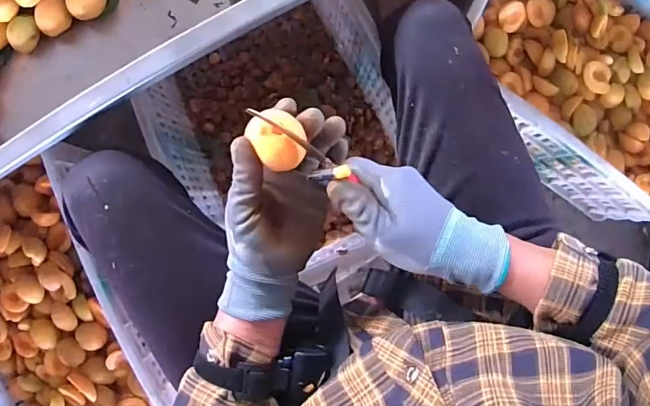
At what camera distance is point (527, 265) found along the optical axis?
1.042 ft

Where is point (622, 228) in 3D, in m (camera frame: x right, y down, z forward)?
(0.710, 0.096, 0.909)

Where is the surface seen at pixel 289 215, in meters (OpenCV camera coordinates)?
(-0.029, 0.010, 0.374)

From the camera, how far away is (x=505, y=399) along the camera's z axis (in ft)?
0.782

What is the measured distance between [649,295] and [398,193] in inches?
9.13

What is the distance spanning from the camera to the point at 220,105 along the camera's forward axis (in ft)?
2.723

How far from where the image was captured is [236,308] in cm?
36.9

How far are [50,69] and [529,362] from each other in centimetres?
57.4

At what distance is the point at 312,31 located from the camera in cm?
84.9

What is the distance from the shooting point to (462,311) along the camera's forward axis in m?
0.406

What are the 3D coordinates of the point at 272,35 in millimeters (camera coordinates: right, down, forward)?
(-105, -335, 856)

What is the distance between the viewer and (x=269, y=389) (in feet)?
1.234

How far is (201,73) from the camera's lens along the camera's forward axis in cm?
85.7

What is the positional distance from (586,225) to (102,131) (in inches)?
44.70

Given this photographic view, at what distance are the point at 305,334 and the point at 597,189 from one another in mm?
625

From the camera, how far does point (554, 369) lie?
10.20 inches

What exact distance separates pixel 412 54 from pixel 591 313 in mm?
296

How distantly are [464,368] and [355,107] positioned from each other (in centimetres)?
57.6
